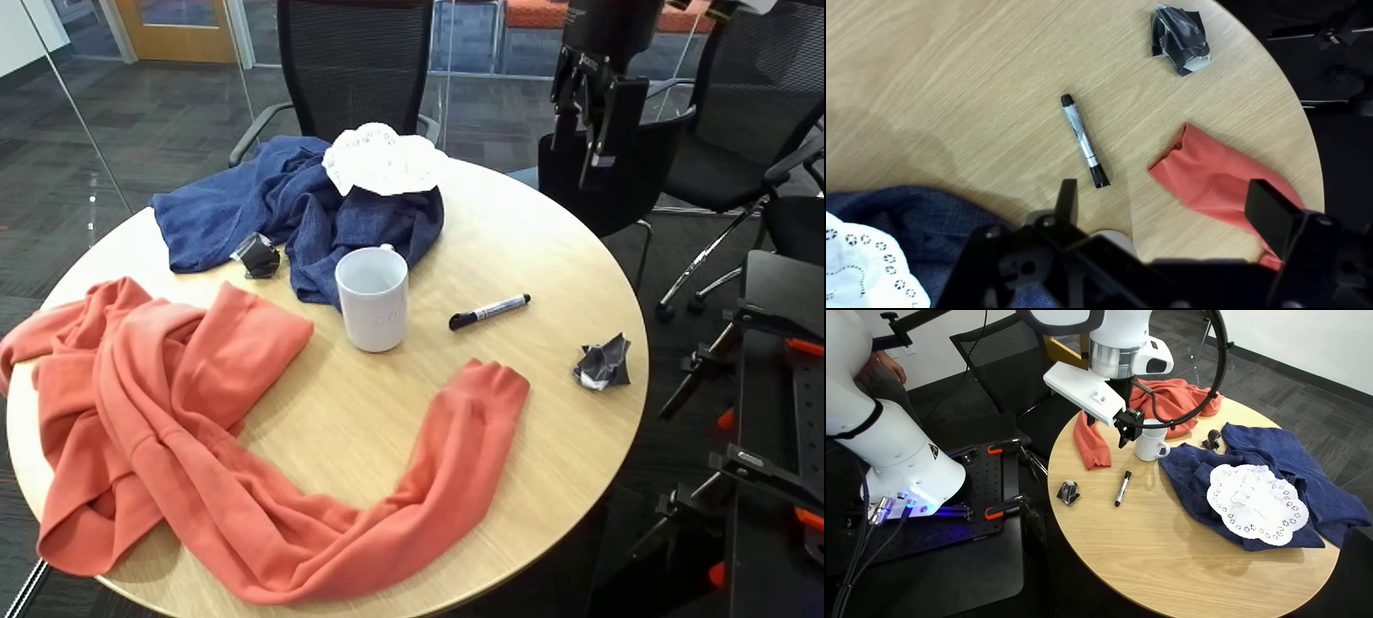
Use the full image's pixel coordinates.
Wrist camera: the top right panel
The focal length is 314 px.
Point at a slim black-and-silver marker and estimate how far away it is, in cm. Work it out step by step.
Pixel: (1082, 137)
Endpoints: (1064, 94), (1104, 186)
Apparent size = √((1104 − 1064)² + (186 − 94)²) = 100 px
Actual size ≈ 13.3 cm
Depth = focal length × actual size / apparent size = 314 × 13.3 / 100 = 41.8 cm
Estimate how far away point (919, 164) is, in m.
0.40
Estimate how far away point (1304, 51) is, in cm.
112.6
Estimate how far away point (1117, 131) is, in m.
0.41
